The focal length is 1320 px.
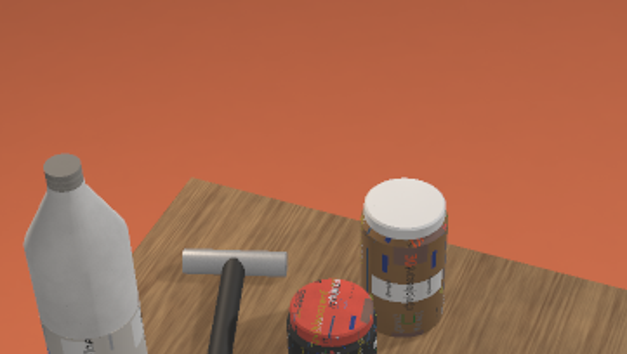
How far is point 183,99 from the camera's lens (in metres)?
2.865

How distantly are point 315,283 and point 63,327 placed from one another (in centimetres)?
24.5

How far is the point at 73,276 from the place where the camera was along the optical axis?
107.6 cm

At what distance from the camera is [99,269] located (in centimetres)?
108.1

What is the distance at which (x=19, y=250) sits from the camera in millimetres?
2497

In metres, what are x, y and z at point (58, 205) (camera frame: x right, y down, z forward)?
(-0.206, 0.023, 1.064)

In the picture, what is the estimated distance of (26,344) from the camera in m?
2.304

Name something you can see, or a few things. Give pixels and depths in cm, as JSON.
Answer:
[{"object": "jar", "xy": [330, 342], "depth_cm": 118.2}, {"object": "bottle", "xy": [89, 313], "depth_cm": 110.5}, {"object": "hammer", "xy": [219, 349], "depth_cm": 128.7}]

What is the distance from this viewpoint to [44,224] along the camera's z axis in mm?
1073

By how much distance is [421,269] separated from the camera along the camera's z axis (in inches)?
49.82

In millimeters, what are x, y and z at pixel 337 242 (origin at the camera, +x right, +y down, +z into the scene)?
(27, 72, 1444)

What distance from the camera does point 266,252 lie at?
4.577 feet

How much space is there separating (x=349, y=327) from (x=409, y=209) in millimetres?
139

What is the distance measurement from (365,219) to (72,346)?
310 mm
